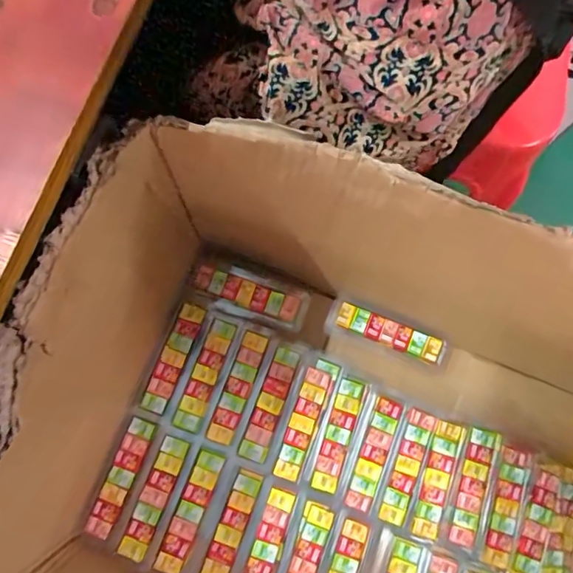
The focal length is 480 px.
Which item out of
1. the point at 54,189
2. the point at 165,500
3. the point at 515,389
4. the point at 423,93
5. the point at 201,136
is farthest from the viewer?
the point at 515,389

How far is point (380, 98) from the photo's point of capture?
35.1 cm

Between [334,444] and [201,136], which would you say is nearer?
[201,136]

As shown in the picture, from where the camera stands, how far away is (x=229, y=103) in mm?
356

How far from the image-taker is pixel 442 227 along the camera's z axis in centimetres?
33.7

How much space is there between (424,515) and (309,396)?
17.1cm

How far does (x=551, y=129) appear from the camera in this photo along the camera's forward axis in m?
0.488

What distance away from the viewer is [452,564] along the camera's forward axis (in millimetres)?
498

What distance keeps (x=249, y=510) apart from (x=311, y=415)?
117 millimetres

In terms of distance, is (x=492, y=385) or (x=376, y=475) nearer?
(x=376, y=475)

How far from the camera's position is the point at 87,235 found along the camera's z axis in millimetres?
290

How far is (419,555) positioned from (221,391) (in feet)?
0.880

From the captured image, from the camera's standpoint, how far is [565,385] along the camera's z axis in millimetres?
559

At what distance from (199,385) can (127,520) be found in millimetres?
149

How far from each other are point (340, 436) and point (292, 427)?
5.2cm

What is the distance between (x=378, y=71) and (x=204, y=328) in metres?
0.317

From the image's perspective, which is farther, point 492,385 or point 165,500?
point 492,385

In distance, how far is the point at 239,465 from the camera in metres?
0.511

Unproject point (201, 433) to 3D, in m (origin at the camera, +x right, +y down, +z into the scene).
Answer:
(-0.089, 0.155, 0.509)

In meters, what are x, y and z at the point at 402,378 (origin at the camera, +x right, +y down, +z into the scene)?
(0.141, 0.111, 0.581)

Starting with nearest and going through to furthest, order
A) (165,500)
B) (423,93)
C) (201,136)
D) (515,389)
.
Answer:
(201,136), (423,93), (165,500), (515,389)

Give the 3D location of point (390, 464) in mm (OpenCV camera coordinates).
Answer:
(112, 192, 521)

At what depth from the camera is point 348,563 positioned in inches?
19.62
